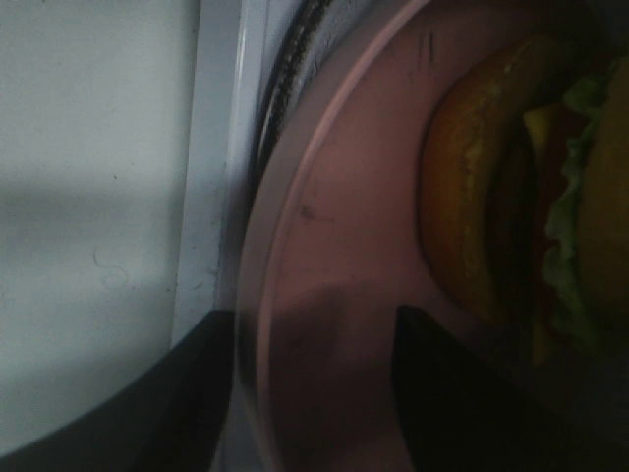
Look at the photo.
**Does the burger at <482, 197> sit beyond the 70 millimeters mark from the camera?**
yep

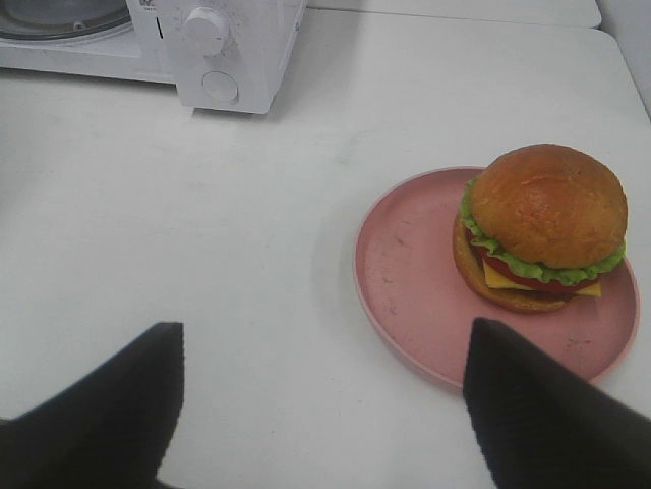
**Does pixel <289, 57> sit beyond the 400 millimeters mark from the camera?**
yep

